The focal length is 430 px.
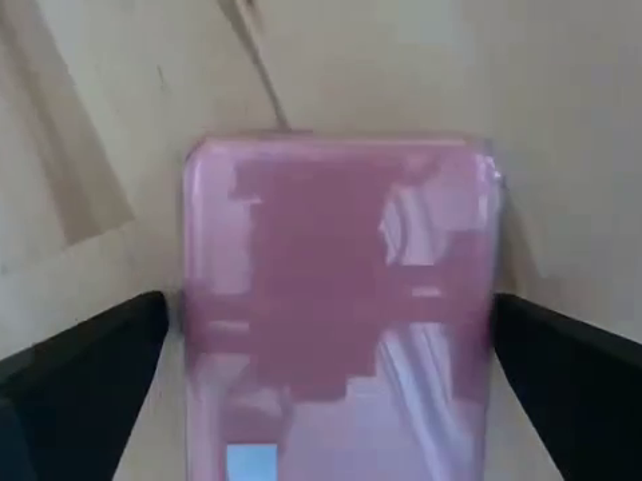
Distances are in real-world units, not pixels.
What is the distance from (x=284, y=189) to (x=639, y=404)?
72 millimetres

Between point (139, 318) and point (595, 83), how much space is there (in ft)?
0.381

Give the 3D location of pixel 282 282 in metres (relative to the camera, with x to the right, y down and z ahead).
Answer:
(-0.009, 0.009, 0.097)

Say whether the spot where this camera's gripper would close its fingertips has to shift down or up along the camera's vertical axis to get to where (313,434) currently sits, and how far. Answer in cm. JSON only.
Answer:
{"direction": "down", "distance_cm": 2.7}

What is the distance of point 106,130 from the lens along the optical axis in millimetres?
102

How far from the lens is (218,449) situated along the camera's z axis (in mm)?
101

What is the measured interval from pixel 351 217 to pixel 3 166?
87 mm

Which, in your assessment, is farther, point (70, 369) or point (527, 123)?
point (527, 123)

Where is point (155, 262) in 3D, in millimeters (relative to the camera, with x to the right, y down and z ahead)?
(-42, 6, 107)

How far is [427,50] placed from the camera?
0.103 meters

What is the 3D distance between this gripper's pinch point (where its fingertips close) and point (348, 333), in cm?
1.1

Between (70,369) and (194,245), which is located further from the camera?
(194,245)

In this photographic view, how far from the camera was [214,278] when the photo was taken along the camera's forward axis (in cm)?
9.6

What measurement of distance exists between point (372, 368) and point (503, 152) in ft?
0.196

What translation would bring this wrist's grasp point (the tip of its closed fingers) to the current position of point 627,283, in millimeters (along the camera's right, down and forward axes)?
(73, -8, 3)

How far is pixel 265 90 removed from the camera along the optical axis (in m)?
0.102

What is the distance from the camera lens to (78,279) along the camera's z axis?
0.106 metres

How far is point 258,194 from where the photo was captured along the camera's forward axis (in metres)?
0.094

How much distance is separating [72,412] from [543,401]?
8.8cm

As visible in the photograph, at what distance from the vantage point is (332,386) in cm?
10.1

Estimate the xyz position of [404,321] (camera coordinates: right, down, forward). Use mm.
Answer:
(19, 18, 100)

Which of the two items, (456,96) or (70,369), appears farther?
(456,96)

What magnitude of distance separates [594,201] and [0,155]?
0.480 ft

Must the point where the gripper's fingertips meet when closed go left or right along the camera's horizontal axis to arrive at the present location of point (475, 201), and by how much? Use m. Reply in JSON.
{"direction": "right", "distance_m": 0.031}

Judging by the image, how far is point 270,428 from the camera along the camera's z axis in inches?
3.98
